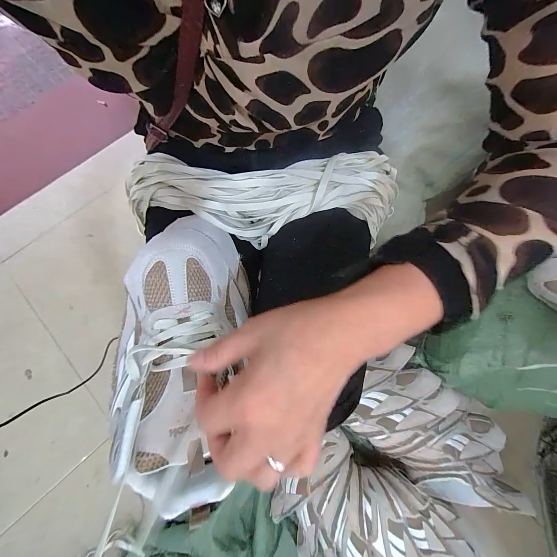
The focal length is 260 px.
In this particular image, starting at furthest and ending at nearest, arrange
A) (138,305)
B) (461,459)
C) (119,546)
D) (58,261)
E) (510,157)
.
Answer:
1. (58,261)
2. (119,546)
3. (461,459)
4. (138,305)
5. (510,157)

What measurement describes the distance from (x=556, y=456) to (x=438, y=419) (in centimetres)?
32.5

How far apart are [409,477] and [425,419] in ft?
0.415

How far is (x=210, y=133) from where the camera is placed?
0.249 meters

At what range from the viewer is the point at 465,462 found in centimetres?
48.6

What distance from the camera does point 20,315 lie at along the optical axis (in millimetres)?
731

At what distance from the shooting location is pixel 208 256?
256 mm

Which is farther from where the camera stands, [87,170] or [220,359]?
[87,170]

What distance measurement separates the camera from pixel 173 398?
0.205 meters

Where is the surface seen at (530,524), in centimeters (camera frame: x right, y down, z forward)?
(56.2, 54.9, 56.9)

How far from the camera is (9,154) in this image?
97.7cm

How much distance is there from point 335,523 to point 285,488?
10.5 centimetres

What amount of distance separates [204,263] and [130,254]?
604mm

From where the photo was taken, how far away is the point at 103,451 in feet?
2.068

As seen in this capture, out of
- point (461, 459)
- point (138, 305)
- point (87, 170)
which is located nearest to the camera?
point (138, 305)

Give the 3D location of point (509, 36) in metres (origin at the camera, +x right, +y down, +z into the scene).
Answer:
(0.119, -0.125, 0.131)

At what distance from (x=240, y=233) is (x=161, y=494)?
0.252m

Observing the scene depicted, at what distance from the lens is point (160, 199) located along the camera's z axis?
0.301 m

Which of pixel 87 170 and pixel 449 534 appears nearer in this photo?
pixel 449 534

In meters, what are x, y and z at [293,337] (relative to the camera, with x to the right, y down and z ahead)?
(0.009, 0.035, 0.152)

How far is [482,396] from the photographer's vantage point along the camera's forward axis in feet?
1.728

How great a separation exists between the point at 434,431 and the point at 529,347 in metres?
0.227

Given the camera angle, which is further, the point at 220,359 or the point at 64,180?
the point at 64,180
